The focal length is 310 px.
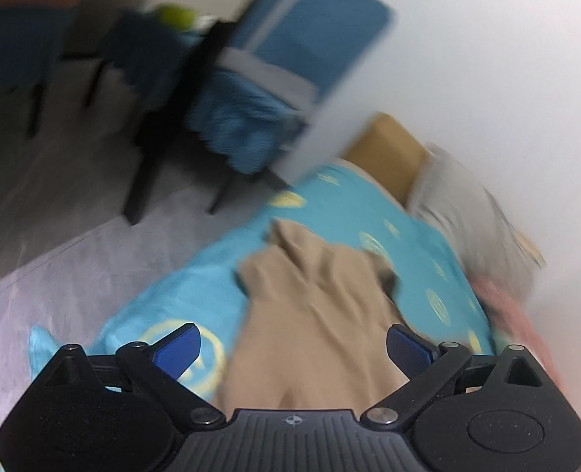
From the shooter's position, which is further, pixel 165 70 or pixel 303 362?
pixel 165 70

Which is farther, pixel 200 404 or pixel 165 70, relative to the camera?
pixel 165 70

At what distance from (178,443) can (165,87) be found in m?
0.967

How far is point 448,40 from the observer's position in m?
0.833

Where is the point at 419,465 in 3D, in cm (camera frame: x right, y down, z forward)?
(2.4, 4.2, 4.1)

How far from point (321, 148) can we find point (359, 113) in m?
0.207

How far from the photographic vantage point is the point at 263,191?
1.208m

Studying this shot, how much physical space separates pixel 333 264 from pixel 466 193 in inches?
28.19

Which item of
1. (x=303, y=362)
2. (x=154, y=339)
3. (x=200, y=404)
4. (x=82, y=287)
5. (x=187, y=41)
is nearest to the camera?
(x=200, y=404)

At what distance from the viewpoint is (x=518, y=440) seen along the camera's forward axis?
0.127 feet

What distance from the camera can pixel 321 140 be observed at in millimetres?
1153

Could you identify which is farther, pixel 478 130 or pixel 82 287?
pixel 478 130

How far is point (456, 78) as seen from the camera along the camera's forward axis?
883 mm

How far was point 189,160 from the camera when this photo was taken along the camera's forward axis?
1067 millimetres

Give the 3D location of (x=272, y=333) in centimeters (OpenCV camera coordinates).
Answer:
(-1.6, 8.5, 25.7)

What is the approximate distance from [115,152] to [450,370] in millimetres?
1067

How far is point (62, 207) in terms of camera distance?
2.056 feet

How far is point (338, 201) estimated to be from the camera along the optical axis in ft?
1.907

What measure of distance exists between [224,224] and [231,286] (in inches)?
26.86

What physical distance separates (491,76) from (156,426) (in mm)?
1259

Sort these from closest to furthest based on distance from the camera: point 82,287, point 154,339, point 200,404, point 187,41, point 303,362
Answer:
point 200,404 → point 154,339 → point 303,362 → point 82,287 → point 187,41

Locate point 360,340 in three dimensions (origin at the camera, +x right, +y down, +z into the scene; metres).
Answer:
(0.075, 0.112, 0.311)

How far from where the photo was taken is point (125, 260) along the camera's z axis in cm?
65.7
